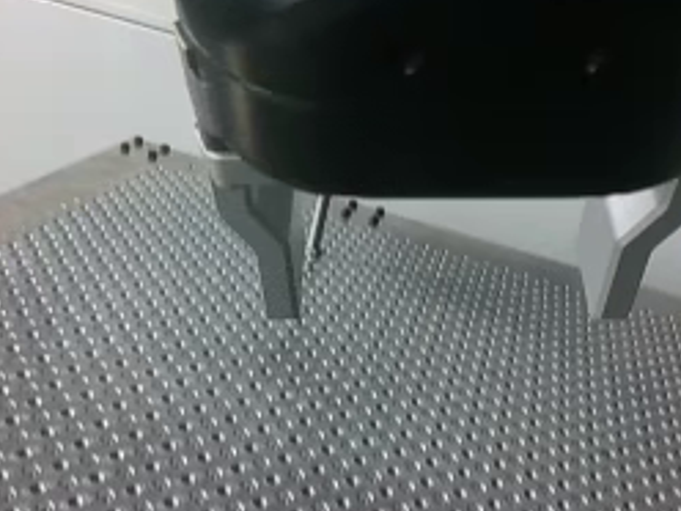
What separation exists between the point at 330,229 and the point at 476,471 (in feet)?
1.151

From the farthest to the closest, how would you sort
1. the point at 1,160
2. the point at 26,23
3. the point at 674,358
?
the point at 1,160 > the point at 26,23 > the point at 674,358

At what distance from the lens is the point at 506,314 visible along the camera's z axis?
2.313 ft

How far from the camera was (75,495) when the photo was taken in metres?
0.411

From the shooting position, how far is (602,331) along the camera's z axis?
2.342ft

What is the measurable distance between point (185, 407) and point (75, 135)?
101.6 cm

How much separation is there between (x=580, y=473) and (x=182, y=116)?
0.993m

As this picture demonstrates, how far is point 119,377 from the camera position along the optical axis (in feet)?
1.664

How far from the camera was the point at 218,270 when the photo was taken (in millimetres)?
665

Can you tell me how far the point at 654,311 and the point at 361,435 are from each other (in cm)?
40.2

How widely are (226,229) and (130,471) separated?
0.332m

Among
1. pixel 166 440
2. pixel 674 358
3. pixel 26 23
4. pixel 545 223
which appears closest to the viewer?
pixel 166 440

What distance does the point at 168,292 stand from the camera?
614 mm

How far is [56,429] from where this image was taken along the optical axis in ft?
1.485

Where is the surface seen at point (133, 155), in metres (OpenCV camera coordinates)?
(-0.209, -0.101, 0.856)

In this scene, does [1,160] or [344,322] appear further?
[1,160]

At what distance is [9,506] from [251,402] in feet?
0.505

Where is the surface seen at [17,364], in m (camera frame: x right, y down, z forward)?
(-0.188, 0.064, 0.498)

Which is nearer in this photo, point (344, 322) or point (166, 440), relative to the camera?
point (166, 440)

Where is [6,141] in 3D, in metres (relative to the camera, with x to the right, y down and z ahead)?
(-0.558, -0.191, 1.435)

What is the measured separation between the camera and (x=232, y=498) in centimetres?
42.9

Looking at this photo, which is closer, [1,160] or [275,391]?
[275,391]

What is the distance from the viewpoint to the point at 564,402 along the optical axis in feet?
1.930
